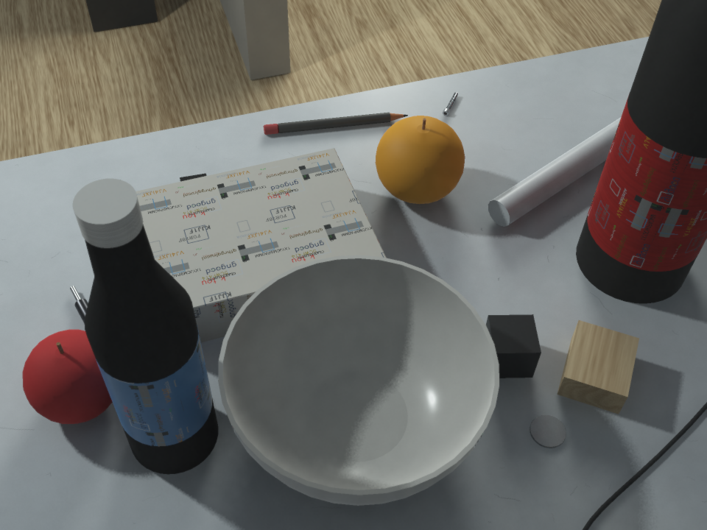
Range to the block near (599, 366)?
about 59.4 cm
Guess how far the box near (252, 230) is from the lens.
about 64.2 cm
Find the real distance, not the image one, between the bottle near (143, 335) and the bowl near (358, 378).
about 20.1 cm
From where the camera stands, is the bottle near (143, 335) or the bowl near (358, 378) closer?
the bottle
From this vantage point, how far off is pixel (403, 377)?
about 60.6 cm
From where this photo was taken, how far away is pixel (135, 461)?
about 56.7 cm
Between pixel (650, 27) and pixel (258, 314), what's closest to the camera?
pixel (258, 314)
distance from camera to pixel (636, 297)?
about 65.4 cm
